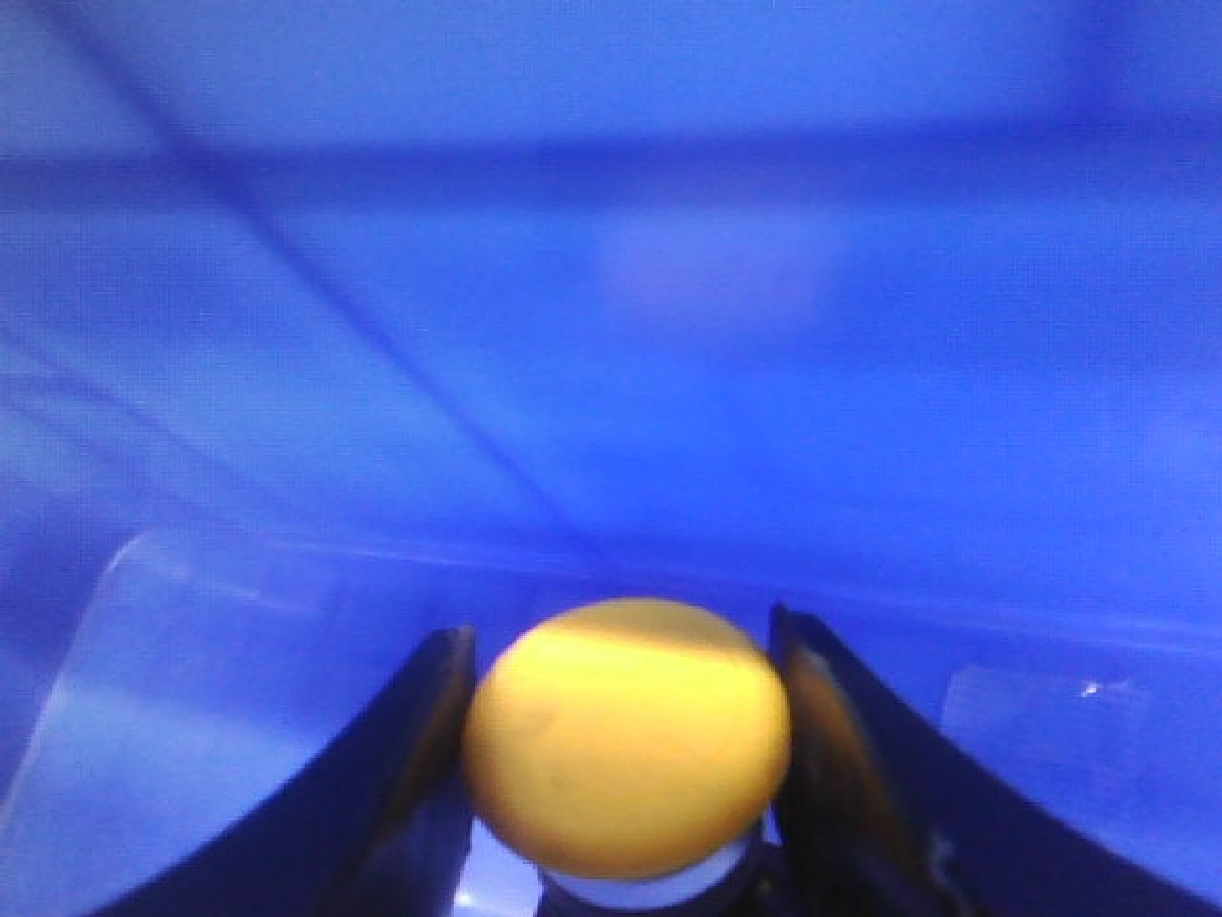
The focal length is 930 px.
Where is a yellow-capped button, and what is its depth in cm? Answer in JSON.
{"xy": [625, 740], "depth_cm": 9.5}
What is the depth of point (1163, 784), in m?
0.13
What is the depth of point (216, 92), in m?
0.06
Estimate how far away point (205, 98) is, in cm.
6.3
